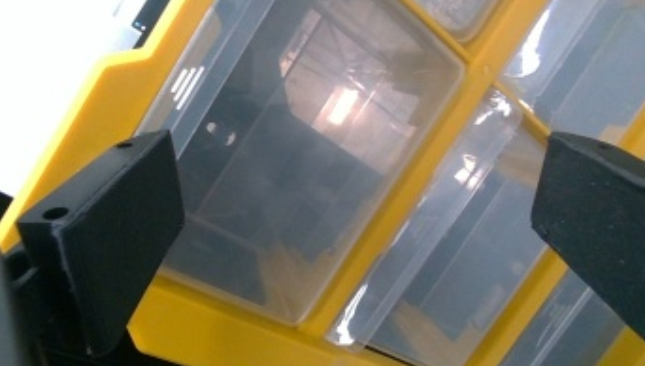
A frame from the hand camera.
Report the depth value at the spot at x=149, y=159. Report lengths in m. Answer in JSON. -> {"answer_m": 0.083}
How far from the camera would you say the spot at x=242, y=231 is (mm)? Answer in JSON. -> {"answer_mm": 138}
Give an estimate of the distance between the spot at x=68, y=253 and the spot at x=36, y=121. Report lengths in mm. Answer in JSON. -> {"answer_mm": 1329}
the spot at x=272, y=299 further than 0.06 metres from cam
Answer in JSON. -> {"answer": true}
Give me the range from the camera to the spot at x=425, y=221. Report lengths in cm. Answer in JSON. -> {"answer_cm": 15.8}
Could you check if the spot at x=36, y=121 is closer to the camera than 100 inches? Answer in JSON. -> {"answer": true}
